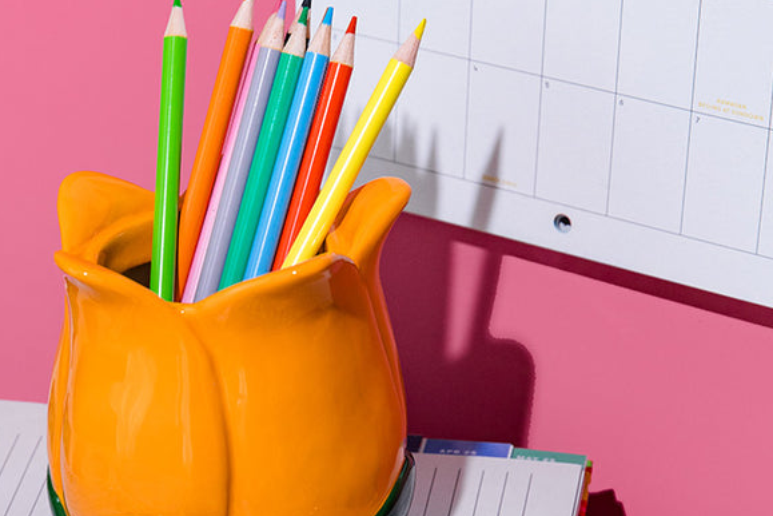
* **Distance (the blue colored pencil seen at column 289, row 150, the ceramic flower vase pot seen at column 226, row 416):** 3.3 inches
